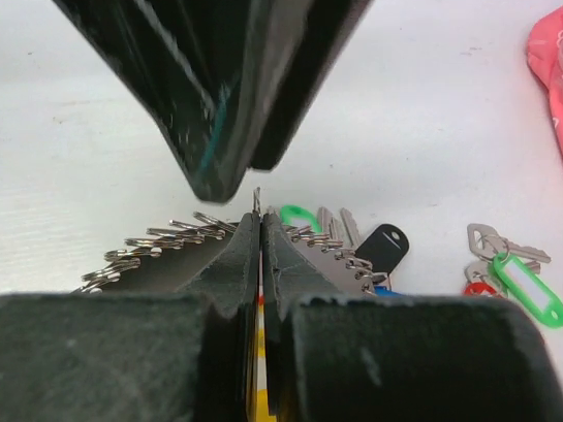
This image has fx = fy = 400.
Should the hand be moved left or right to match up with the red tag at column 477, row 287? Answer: For the red tag at column 477, row 287, it's right.
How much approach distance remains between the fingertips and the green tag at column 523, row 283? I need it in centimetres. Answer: 1.6 centimetres ahead.
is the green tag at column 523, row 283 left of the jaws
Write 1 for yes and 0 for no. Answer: 0
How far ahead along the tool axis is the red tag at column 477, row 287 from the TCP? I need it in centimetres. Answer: 1.2 centimetres from the fingertips.
